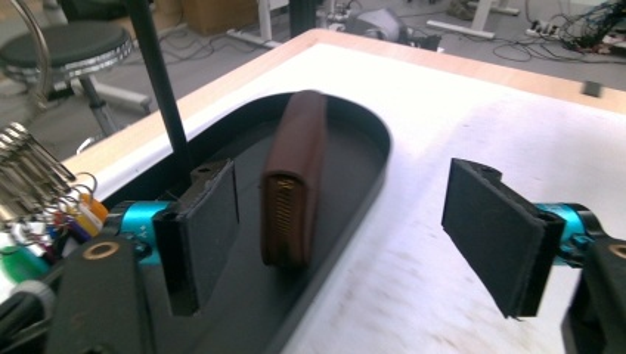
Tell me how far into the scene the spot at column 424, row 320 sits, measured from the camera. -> I'd estimate 18.9 cm.
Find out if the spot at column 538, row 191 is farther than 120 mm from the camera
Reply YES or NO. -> YES
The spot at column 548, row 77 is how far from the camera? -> About 47.2 cm from the camera.
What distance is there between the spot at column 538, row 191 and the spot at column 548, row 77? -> My estimate is 30.4 cm.
